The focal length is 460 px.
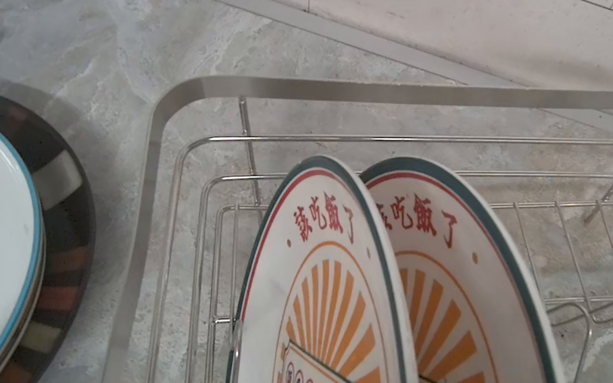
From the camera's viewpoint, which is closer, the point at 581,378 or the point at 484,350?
the point at 484,350

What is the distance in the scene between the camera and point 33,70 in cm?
36.1

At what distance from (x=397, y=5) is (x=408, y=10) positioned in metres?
0.011

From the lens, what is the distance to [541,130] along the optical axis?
34.2 cm

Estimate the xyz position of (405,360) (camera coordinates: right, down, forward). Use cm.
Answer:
(2.2, 3.4, 9.6)

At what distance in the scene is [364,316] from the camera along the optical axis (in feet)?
0.445

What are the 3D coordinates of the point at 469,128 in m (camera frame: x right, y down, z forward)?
(0.131, -0.046, 0.343)

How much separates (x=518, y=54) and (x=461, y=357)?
31.9cm

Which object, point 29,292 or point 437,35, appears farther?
point 437,35

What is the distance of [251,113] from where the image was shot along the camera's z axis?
13.68 inches

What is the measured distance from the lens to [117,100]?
35.1 centimetres

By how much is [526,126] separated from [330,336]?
26.8 centimetres

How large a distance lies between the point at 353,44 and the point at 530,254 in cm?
21.9

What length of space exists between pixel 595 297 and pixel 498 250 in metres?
0.229

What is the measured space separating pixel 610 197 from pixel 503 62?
0.143 meters

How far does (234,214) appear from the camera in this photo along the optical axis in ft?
1.026

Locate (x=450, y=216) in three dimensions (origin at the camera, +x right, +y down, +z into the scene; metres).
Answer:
(0.046, 0.008, 0.138)

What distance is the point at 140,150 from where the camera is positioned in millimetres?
333

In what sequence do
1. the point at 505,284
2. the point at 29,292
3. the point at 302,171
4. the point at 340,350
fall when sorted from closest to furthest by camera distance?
the point at 505,284 → the point at 340,350 → the point at 302,171 → the point at 29,292

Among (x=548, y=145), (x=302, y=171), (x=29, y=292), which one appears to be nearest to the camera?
(x=302, y=171)

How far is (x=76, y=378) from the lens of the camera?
268mm

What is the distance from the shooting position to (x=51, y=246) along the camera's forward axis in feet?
0.922

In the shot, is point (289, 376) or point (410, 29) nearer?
point (289, 376)
